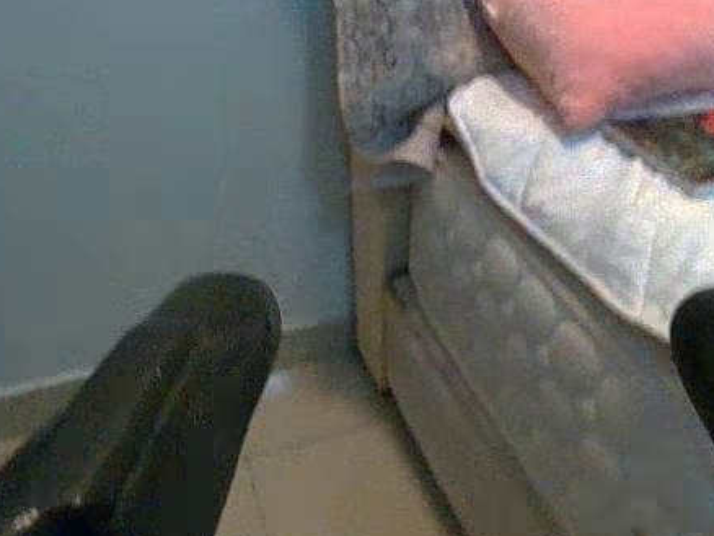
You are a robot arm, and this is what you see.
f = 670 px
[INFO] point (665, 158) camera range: 23.0 in
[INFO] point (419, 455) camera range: 41.9 in
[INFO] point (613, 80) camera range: 25.1 in
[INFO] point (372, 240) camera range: 40.0 in
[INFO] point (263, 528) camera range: 38.8 in
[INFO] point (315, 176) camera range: 42.0 in
